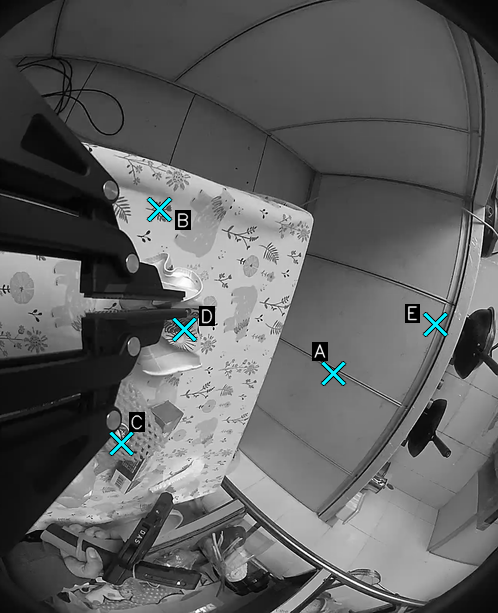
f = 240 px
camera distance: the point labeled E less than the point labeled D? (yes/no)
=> No
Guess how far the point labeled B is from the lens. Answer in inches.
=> 6.4
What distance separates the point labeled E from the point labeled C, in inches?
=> 34.1
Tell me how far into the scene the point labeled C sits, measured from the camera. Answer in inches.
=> 6.3
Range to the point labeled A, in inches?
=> 34.1
